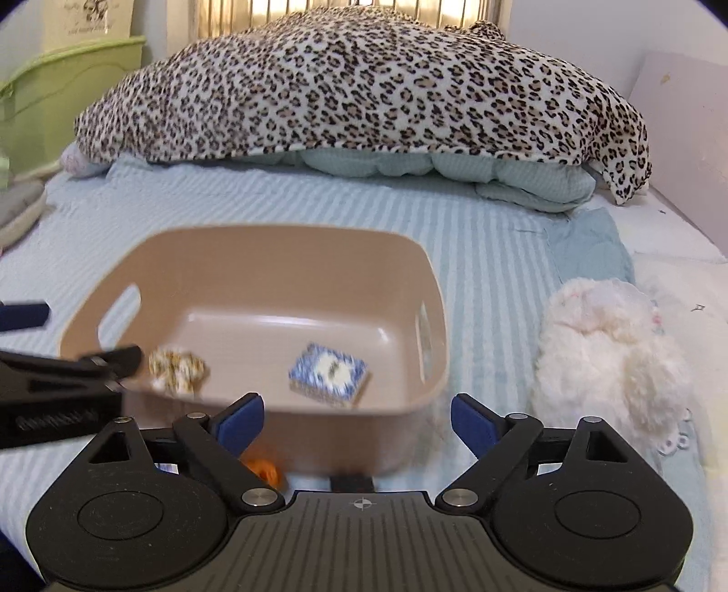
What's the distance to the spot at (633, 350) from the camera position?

21.7 cm

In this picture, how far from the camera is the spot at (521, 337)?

36.7 cm

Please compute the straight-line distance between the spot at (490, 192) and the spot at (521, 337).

43.9 cm

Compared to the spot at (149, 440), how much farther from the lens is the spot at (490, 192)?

59.8 cm

